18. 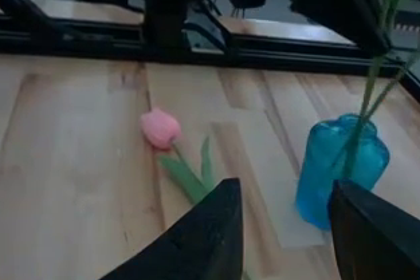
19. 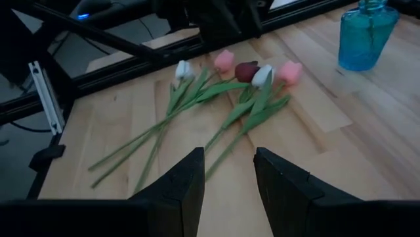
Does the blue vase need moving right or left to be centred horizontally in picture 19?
left
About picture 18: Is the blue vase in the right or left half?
right
